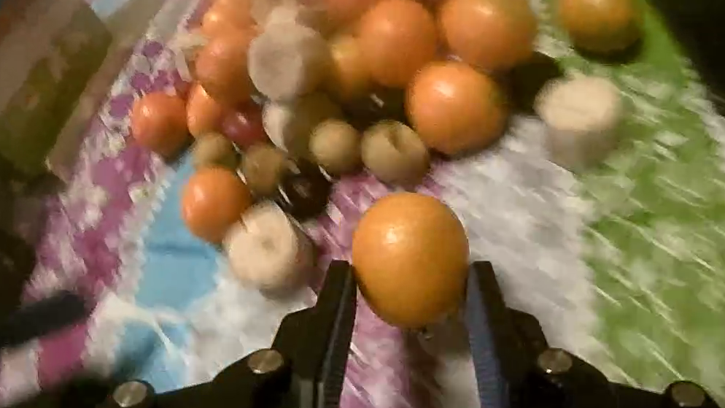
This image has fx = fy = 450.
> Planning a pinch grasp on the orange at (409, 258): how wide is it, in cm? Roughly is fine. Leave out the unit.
3
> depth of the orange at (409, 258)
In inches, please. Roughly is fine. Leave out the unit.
4
